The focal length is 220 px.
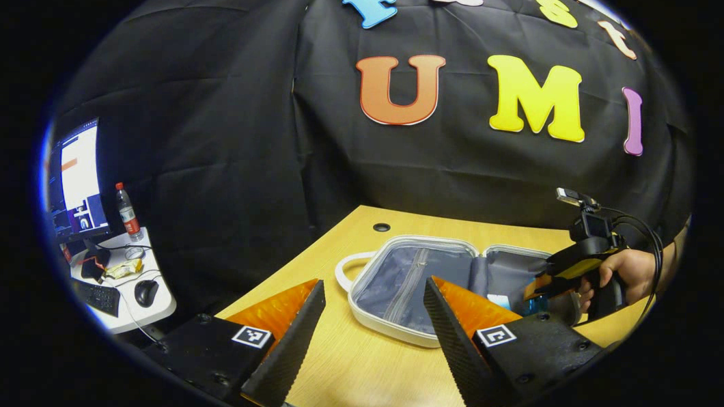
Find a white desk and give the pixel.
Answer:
(123,287)

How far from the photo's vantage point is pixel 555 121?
0.418 meters

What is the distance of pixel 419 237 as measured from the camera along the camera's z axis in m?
0.473

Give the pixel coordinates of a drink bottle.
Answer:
(126, 211)

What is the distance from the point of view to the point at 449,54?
50.3 cm

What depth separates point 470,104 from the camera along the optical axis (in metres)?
0.540

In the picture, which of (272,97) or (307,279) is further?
(272,97)

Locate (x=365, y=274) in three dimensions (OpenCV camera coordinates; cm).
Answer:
(0.5, 13.9, 35.6)

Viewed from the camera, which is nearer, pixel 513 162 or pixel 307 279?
pixel 307 279

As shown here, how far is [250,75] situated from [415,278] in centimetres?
88.0

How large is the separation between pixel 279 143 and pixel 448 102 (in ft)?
2.010

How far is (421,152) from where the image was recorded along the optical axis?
0.674m

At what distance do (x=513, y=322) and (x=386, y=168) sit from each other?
702 mm

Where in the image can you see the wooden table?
[367, 365]

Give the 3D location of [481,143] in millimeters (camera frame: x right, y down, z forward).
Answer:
(363, -206, 569)

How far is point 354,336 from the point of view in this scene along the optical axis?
284 mm

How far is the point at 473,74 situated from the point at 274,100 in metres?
0.699

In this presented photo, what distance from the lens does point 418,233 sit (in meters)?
0.621

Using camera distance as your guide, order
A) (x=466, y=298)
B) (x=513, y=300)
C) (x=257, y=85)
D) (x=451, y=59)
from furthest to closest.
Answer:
(x=257, y=85), (x=451, y=59), (x=513, y=300), (x=466, y=298)

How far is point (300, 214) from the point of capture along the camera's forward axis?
87.1 cm

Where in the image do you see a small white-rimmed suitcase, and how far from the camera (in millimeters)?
[415, 279], 369 millimeters
